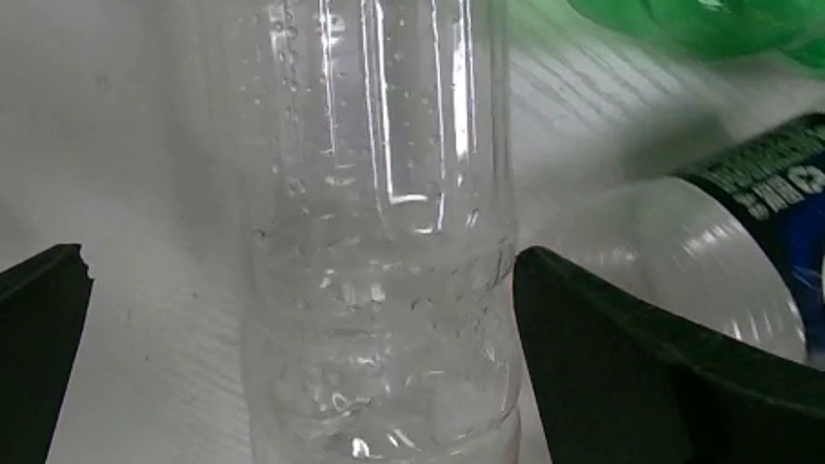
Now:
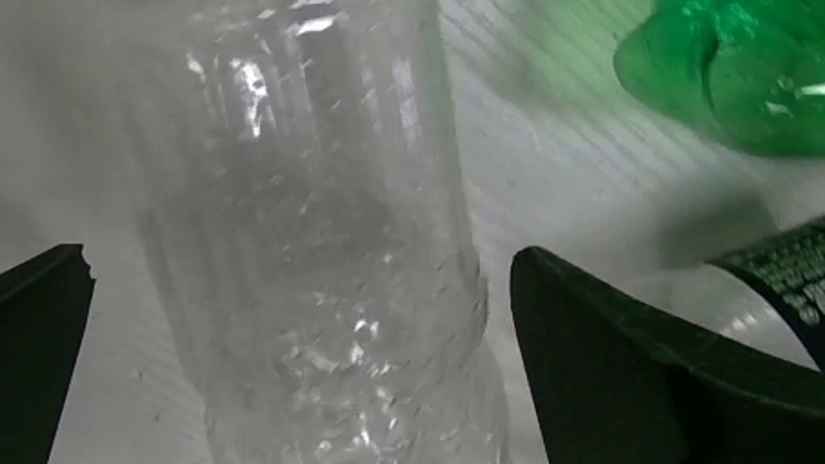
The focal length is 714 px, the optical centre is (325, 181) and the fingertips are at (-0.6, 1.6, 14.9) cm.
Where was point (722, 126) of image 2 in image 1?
[662, 30]
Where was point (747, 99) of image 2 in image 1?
out of view
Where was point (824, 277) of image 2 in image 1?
[772, 175]
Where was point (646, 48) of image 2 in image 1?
out of view
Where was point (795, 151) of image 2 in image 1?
[734, 50]
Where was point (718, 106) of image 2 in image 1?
[655, 8]
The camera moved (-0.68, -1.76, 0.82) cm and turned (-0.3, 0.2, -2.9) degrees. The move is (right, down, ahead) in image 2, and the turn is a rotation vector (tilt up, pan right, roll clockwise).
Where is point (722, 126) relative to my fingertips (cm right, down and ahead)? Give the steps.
Match in image 1: (662, 30)
Lens distortion: small
Without the rotation = (662, 30) rotated by (0.3, -0.2, 2.9) degrees = (667, 44)
Shift in y = 44 - 126 = -82 px
Pixels from centre = 44 - 181 = -137 px
Depth = (focal length × move down - pixels from centre × move ahead) / shift = (714 × (-1.76) - (-137) × 0.82) / (-82) = (-1256.64 - (-112.34)) / (-82) = -1144.3 / (-82) = 14.0 cm
Right of the camera = (x - centre x) × depth / focal length = (722 - 325) × 14.0 / 714 = 7.8 cm
Down from the camera = (y - centre y) × depth / focal length = (126 - 181) × 14.0 / 714 = -1.1 cm
From the fingertips = (right, down, depth) - fingertips = (7.8, -1.1, 14.0) - (-0.6, 1.6, 14.9) = (8.4, -2.7, -0.9) cm
Between the fingers? no
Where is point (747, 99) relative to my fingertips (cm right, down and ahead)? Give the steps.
Match in image 1: out of view, so can't triangulate
Estimated depth ≈ 13.0 cm
Right of the camera = (x - centre x) × depth / focal length = (747 - 325) × 13.0 / 714 = 7.7 cm
Down from the camera = (y - centre y) × depth / focal length = (99 - 181) × 13.0 / 714 = -1.5 cm
From the fingertips = (right, down, depth) - fingertips = (7.7, -1.5, 13.0) - (-0.6, 1.6, 14.9) = (8.3, -3.1, -1.9) cm
Between the fingers? no
